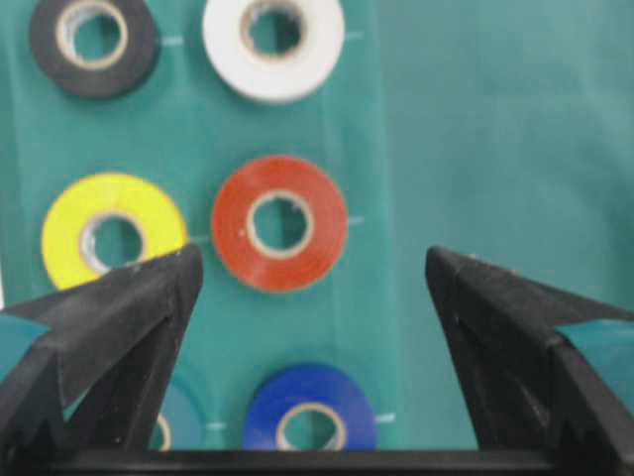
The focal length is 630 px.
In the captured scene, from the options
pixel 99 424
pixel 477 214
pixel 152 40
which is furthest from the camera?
pixel 477 214

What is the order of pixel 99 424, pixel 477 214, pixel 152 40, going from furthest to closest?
pixel 477 214 → pixel 152 40 → pixel 99 424

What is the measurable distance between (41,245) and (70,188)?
0.043 metres

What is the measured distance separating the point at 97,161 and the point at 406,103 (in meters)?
0.185

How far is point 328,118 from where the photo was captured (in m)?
0.373

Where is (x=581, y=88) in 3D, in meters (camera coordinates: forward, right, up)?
(0.389, 0.170, 0.090)

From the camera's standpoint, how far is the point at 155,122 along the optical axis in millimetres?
367

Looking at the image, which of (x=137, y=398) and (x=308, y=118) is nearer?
(x=137, y=398)

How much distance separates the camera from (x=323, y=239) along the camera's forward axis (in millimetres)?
354

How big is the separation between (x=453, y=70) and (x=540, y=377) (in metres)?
0.318

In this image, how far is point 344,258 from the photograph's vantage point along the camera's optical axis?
1.227 ft

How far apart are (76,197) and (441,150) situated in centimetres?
21.4

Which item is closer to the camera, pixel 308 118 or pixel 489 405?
pixel 489 405

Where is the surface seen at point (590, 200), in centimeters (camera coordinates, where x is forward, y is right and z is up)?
(39.0, 17.6, 2.0)

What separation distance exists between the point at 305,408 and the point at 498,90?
0.727 ft

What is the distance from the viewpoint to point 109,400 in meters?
0.121

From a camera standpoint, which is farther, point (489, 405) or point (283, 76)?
point (283, 76)

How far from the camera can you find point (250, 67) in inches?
13.76

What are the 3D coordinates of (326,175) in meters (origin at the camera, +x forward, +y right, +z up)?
(0.353, 0.011, 0.033)

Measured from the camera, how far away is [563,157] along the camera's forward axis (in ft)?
1.275

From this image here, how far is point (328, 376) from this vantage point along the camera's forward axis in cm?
35.6

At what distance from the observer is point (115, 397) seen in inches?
4.78

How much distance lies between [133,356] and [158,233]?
0.741ft
